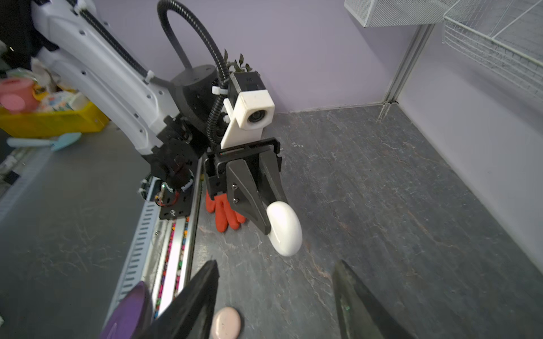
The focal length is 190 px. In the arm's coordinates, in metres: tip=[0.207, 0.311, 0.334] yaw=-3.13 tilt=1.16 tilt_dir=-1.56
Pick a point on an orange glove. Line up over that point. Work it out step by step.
Orange glove: at (227, 217)
Where the gripper would land: (272, 315)
Error right in the image ≈ -0.105 m
Error up in the image ≈ 0.171 m
Image right, in the arm's axes = (cos(yaw), sin(yaw)) = (cos(-3.13), sin(-3.13)) = (-1.000, -0.012)
Image up, in the arm's axes = (-sin(yaw), cos(yaw)) = (0.012, -1.000)
Move = error right × image right + error up × image up = -0.105 × (-1.000, -0.012) + 0.171 × (0.012, -1.000) = (0.107, -0.170) m
Goal = tip + move = (0.207, 0.311) + (0.107, -0.170) = (0.314, 0.141) m
Length of the move = √(0.107² + (-0.170)²) = 0.201 m
Lined up already (within 0.02 m)? 0.201 ≥ 0.02, so no
